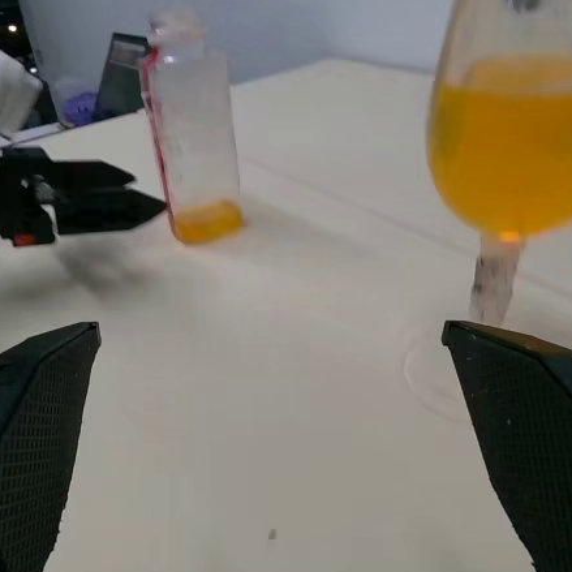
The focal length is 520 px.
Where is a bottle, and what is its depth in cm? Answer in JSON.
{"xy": [184, 74], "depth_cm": 34.3}
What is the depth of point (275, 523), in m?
0.203
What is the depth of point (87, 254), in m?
0.396
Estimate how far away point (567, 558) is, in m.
0.068
